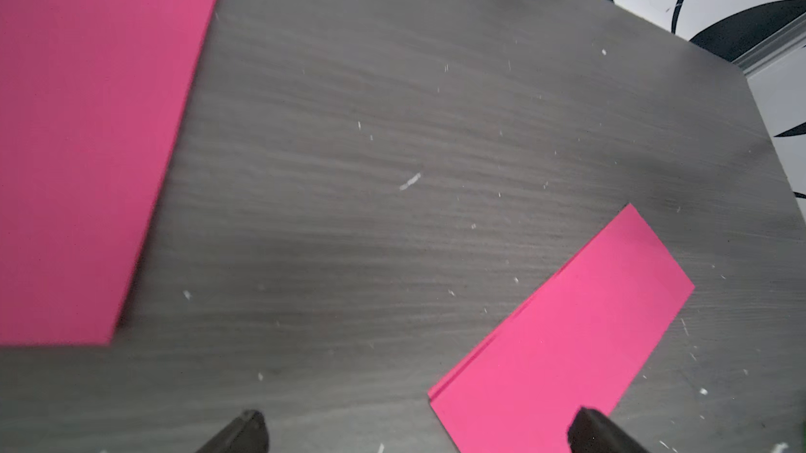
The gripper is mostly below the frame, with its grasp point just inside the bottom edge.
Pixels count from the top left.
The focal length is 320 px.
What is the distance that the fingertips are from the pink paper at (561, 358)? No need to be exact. 20 cm
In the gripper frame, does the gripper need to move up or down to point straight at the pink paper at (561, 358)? down
